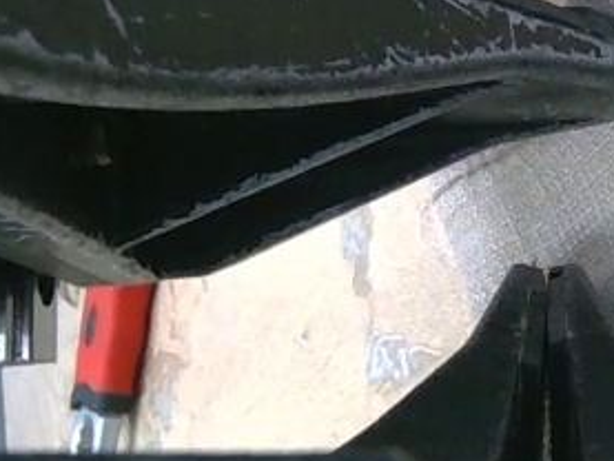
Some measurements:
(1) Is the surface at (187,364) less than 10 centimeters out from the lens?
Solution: no
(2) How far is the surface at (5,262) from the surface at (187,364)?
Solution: 19.7 centimeters
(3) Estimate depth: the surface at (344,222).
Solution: 24.8 centimeters
